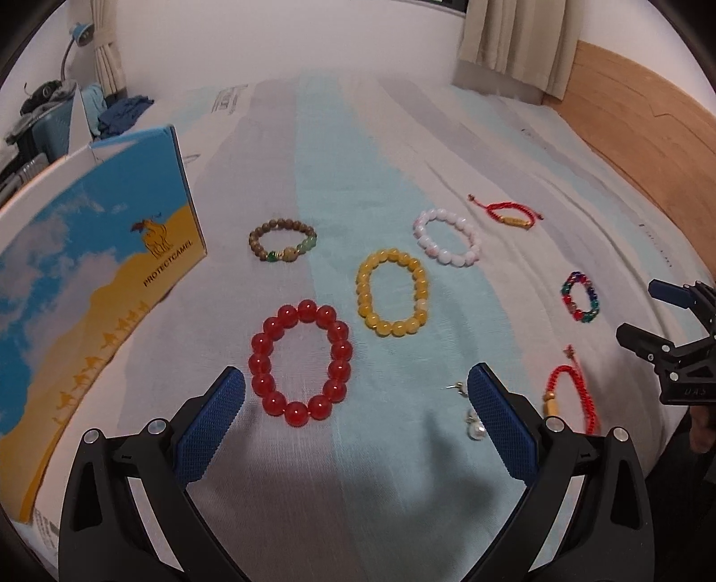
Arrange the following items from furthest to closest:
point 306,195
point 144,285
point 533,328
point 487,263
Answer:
point 306,195 > point 487,263 > point 533,328 > point 144,285

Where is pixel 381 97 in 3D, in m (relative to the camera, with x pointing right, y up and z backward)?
(0.081, 0.610, -0.695)

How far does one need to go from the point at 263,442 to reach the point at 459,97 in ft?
3.879

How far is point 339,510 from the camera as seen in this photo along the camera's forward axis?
0.110 metres

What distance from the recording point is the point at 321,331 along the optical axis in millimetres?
178

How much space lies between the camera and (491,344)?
0.180 meters

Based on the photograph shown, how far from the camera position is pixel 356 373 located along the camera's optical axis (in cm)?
16.3

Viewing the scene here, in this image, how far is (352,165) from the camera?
0.358 meters

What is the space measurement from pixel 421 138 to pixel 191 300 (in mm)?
512

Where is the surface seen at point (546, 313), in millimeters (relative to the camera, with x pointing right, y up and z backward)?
(169, -17, -201)

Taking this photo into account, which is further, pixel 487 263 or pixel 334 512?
pixel 487 263

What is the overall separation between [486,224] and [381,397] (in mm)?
226

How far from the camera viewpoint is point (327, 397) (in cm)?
14.9

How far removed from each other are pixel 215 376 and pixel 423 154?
0.442 metres

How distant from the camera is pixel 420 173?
0.360 metres

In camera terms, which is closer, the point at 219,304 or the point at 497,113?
the point at 219,304

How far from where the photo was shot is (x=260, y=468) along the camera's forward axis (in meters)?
0.120
